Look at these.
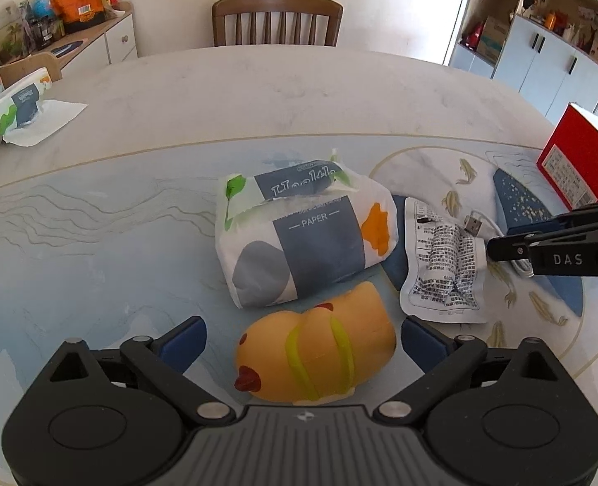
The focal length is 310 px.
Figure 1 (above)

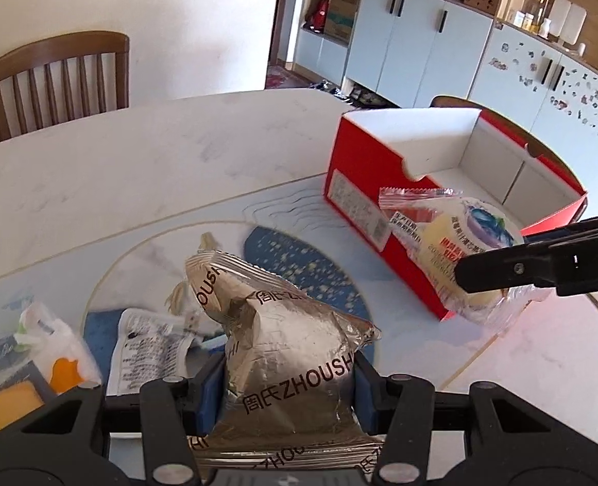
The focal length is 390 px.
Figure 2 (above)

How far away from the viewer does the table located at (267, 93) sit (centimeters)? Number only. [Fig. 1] 34
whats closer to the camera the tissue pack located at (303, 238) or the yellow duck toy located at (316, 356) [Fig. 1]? yellow duck toy
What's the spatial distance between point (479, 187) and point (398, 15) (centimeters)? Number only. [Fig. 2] 210
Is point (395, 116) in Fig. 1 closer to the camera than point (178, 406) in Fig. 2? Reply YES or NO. NO
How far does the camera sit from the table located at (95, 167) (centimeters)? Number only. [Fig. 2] 44
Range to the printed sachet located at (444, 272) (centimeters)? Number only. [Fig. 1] 19
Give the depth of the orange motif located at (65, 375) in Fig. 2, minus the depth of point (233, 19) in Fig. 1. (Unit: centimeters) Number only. -65
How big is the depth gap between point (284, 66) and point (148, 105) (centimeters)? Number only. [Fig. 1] 8
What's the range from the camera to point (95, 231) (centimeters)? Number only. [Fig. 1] 20
